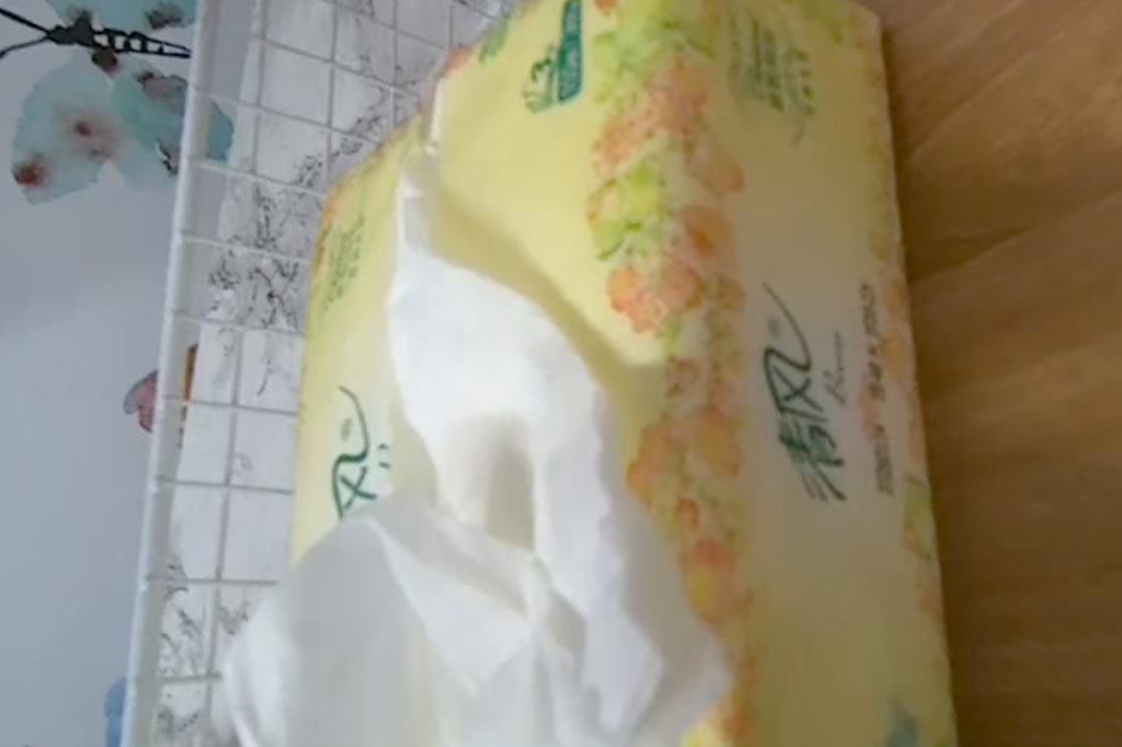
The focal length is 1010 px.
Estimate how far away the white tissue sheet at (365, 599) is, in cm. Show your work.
True size ≈ 5.2 cm
Opposite edges: (225, 700), (618, 419)
Apparent size = sqrt((618 - 225)^2 + (700 - 419)^2) = 483 px
Depth = focal length * true size / apparent size = 1010 * 5.2 / 483 = 10.9 cm
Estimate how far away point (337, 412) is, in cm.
14.8
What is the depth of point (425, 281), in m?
0.13
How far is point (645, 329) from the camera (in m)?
0.11
